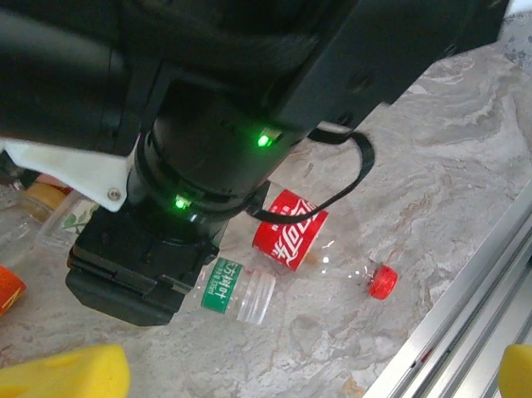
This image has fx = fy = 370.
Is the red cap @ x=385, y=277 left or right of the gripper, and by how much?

About 65 mm to the right.

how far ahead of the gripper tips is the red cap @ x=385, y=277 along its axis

Approximately 210 mm.

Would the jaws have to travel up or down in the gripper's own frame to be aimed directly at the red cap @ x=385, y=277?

Go down.

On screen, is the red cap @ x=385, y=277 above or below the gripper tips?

In the 2D image, the red cap @ x=385, y=277 is above the gripper tips.

